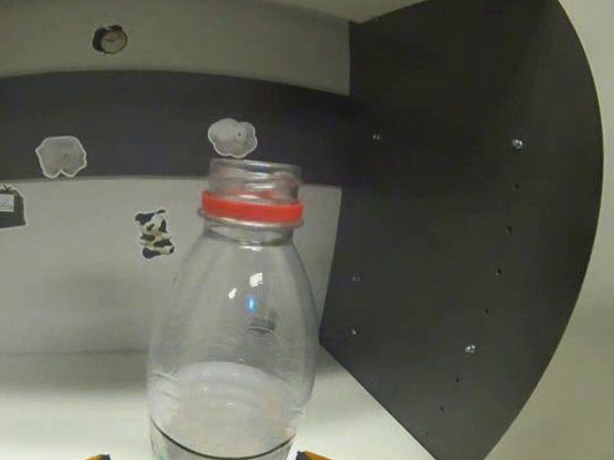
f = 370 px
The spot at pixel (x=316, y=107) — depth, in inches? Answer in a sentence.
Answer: The depth of the spot at pixel (x=316, y=107) is 14.6 in.
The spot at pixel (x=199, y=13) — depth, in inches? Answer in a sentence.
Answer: The depth of the spot at pixel (x=199, y=13) is 11.9 in.
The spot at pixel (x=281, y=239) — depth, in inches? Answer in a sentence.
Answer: The depth of the spot at pixel (x=281, y=239) is 4.4 in.
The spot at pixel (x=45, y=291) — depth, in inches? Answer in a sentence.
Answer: The depth of the spot at pixel (x=45, y=291) is 10.8 in.
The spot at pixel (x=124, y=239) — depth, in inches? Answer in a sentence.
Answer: The depth of the spot at pixel (x=124, y=239) is 12.0 in.
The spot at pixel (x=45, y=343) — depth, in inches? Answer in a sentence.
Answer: The depth of the spot at pixel (x=45, y=343) is 11.1 in.
